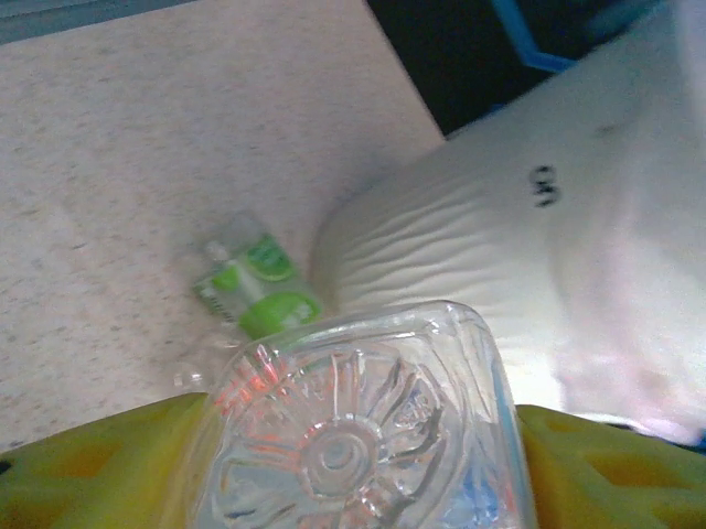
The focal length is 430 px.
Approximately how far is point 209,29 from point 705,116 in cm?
37.7

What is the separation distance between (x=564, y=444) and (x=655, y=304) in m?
0.123

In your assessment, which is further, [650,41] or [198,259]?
[198,259]

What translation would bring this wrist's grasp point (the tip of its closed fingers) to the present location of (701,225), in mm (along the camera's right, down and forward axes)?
(128, -49, 65)

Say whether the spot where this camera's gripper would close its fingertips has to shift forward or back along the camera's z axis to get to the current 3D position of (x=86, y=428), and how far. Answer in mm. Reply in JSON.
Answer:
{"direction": "back", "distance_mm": 19}

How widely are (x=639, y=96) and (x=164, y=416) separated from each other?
0.725 ft

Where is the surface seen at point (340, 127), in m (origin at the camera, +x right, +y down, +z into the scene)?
(-0.014, -0.150, 0.470)

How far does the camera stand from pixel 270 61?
424mm

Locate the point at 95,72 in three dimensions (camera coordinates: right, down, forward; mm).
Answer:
(-187, -140, 309)

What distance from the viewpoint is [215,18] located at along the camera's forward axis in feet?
1.282

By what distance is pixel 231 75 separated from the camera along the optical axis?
1.272ft

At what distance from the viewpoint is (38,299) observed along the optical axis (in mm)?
256

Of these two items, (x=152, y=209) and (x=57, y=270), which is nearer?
(x=57, y=270)

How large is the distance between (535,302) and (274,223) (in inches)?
9.35

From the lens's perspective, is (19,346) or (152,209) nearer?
(19,346)

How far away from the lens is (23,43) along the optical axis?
0.283 metres

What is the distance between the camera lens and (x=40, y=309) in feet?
0.841

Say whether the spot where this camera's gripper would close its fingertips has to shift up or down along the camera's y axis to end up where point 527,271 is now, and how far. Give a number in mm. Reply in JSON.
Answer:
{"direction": "up", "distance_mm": 30}

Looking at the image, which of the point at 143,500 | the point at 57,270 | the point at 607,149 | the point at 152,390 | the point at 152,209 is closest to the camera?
the point at 143,500

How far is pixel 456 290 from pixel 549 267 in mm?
67

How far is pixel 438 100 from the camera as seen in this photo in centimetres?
58.9

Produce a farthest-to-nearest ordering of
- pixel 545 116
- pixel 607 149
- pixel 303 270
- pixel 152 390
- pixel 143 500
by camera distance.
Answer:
pixel 303 270, pixel 152 390, pixel 545 116, pixel 607 149, pixel 143 500

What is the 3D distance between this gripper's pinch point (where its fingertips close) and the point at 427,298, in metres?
0.197

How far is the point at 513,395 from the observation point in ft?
0.878

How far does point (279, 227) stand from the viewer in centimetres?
38.7

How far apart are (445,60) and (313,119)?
22.5 centimetres

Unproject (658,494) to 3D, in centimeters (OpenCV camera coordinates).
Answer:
(4.1, 3.1, 5.7)
